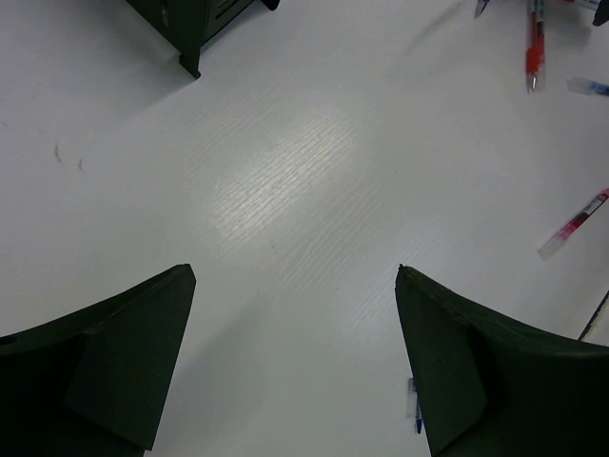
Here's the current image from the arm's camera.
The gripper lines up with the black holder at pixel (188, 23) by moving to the left.
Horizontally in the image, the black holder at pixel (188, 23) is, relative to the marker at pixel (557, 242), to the left.
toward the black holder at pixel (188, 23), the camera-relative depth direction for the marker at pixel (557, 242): closer
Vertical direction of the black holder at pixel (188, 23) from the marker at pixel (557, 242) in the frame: up
